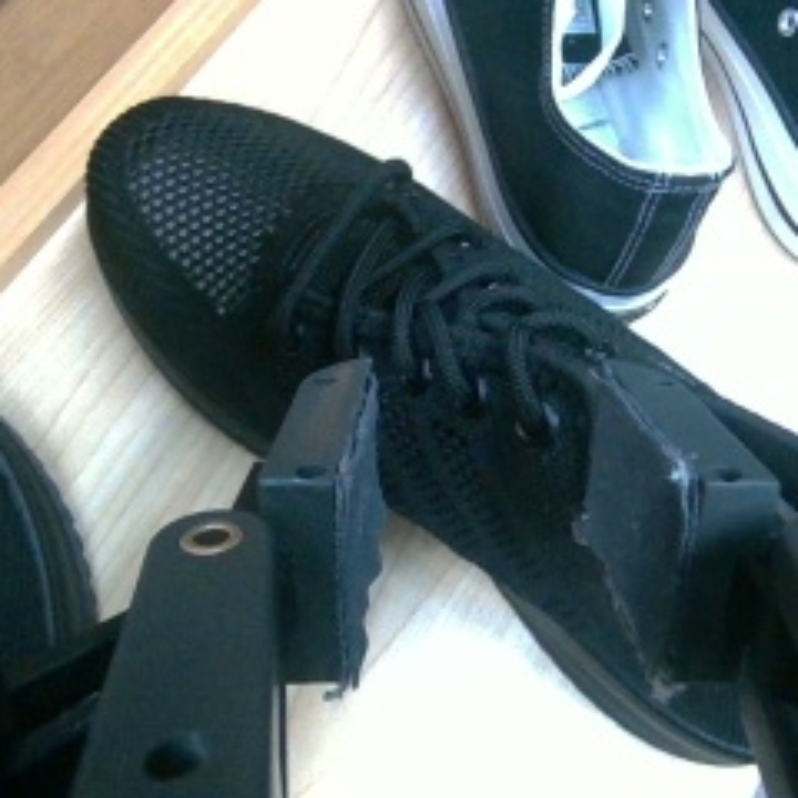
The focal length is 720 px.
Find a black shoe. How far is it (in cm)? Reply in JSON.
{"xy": [596, 147], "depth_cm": 20.5}
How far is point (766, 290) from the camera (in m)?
0.274
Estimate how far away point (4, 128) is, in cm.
26.0
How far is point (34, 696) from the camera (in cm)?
6.5
